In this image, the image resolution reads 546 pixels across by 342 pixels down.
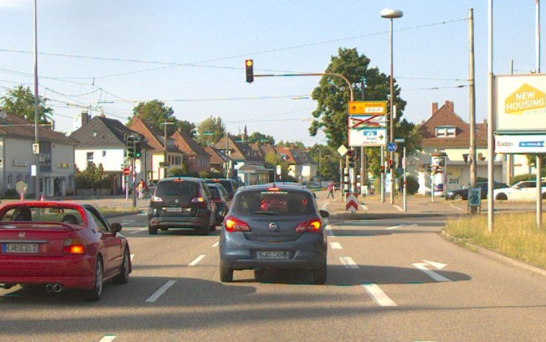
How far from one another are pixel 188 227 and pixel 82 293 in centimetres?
1793

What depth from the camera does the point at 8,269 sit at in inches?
484

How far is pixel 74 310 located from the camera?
12430 millimetres

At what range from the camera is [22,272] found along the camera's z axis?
1230 centimetres

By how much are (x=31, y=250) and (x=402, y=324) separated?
4507 millimetres

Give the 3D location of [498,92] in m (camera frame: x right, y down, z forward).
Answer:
(6.36, -2.10, 29.24)

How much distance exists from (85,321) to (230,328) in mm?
1697

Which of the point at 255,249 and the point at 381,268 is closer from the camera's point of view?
the point at 255,249

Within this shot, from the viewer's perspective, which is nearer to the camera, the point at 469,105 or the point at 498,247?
the point at 498,247

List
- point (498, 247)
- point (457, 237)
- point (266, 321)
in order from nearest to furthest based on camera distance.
point (266, 321)
point (498, 247)
point (457, 237)

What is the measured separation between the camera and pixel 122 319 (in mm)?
11649

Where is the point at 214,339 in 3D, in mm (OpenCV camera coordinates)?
(-583, 1589, 10221)

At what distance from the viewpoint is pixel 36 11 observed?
38800 millimetres

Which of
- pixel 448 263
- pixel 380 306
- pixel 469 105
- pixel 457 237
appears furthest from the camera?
pixel 469 105

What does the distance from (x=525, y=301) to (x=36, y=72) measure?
28011 mm

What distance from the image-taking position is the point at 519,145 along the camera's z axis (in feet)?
95.6

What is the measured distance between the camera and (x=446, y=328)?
1126 centimetres

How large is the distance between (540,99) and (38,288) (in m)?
19.5

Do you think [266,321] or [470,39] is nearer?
[266,321]

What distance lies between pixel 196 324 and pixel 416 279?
21.7 feet

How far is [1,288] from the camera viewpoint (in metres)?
12.9

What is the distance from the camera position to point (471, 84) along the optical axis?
5251 centimetres

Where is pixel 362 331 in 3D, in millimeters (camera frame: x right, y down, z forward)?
(953, 1631, 11018)
